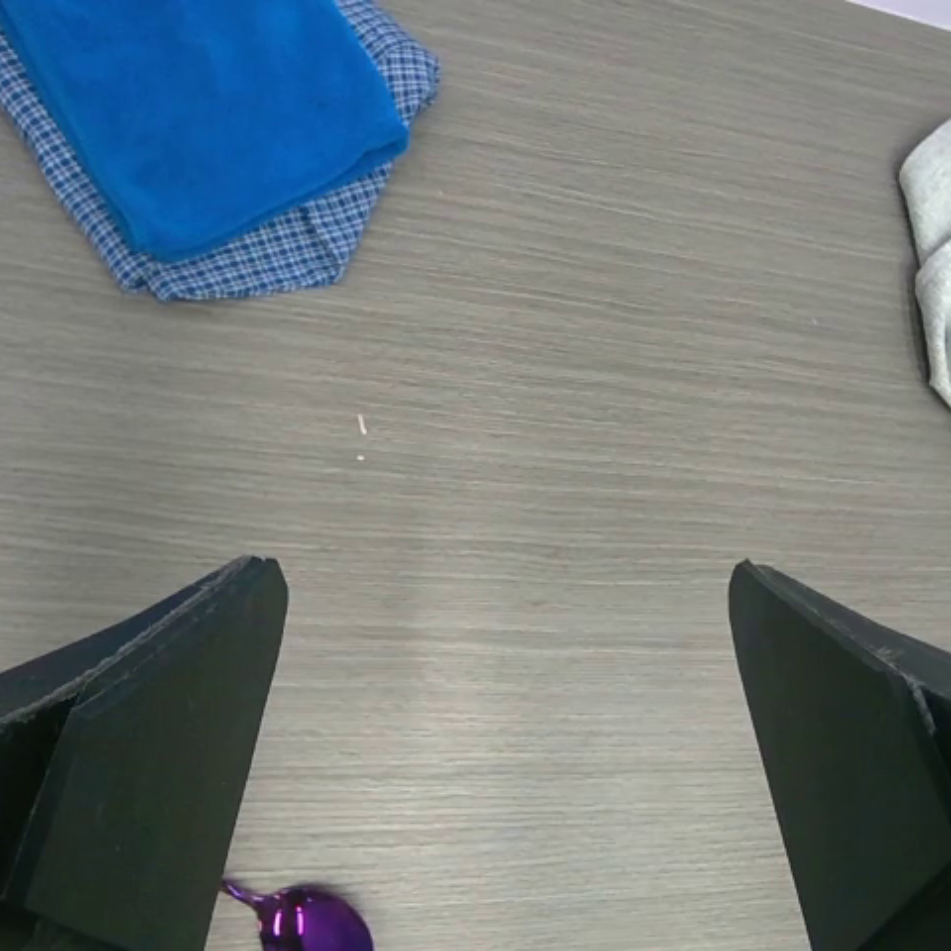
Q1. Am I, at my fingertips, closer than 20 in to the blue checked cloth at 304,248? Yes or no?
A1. yes

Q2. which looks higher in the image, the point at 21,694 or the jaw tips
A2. The jaw tips are higher in the image.

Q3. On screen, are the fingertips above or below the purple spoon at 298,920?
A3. In the image, the fingertips are above the purple spoon at 298,920.

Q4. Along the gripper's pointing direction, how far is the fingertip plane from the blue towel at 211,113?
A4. Close to 12.0 in.

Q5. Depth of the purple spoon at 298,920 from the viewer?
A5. The purple spoon at 298,920 sits about 13.1 in away.

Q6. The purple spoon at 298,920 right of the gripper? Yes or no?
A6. no

